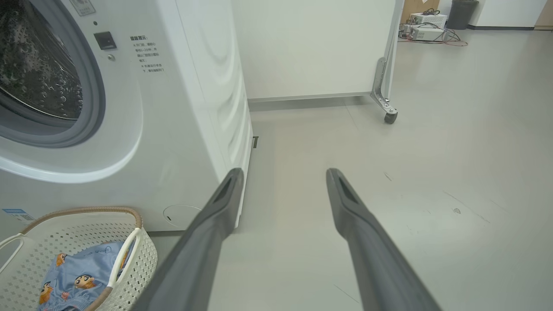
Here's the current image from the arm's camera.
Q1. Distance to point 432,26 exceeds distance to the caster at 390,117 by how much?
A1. 119 centimetres.

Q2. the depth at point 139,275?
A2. 41 centimetres.

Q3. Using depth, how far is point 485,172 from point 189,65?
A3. 89 centimetres.

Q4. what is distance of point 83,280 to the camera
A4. 39 centimetres.

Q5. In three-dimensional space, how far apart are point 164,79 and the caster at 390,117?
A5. 87 centimetres.

